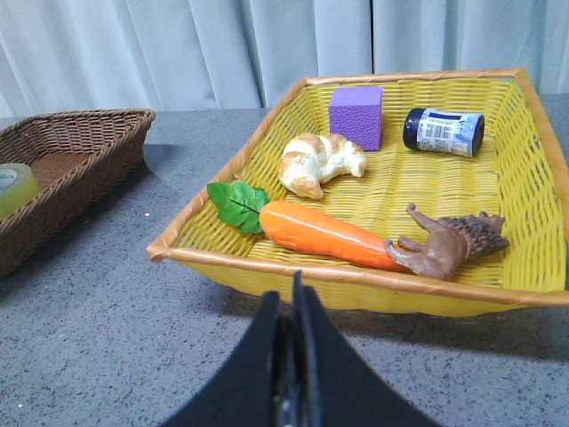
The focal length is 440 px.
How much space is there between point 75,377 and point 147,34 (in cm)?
59.3

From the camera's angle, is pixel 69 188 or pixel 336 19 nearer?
pixel 69 188

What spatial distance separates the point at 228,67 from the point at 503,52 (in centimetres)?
41.9

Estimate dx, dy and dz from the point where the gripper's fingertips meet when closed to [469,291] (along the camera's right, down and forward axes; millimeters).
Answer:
(106, 19, 139)

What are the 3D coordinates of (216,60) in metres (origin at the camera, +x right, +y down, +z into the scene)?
(-0.109, -0.239, 0.734)

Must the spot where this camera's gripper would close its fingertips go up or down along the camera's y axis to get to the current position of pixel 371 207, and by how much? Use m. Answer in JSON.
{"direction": "up", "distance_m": 0.027}

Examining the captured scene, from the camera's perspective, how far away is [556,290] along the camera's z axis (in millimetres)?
249

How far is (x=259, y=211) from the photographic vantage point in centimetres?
40.3

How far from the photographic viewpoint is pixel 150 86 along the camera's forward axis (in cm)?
80.9

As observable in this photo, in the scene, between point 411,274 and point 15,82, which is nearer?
point 411,274

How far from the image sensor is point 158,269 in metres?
0.419

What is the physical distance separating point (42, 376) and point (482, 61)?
0.658 m

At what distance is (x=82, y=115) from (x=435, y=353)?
0.581 metres

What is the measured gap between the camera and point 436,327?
0.315 meters

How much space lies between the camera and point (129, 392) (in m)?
0.307

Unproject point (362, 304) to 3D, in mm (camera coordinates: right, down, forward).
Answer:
(57, 72, 311)

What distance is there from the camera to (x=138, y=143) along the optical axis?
58.7 cm

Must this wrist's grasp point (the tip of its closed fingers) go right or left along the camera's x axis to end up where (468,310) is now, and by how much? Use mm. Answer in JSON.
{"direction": "right", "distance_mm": 117}

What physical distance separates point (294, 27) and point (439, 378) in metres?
0.564

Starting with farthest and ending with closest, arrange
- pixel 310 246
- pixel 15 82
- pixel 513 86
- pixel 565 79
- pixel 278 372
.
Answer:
pixel 15 82, pixel 565 79, pixel 513 86, pixel 310 246, pixel 278 372

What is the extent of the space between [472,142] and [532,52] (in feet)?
0.877

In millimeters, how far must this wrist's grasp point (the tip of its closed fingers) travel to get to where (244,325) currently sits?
238

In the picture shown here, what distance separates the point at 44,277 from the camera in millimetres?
434

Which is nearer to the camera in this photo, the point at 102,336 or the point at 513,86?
the point at 102,336

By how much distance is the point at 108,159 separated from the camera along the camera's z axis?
0.527 m

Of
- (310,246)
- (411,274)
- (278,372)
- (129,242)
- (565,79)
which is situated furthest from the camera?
(565,79)

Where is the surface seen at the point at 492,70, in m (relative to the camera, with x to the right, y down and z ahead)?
(0.255, -0.160, 0.533)
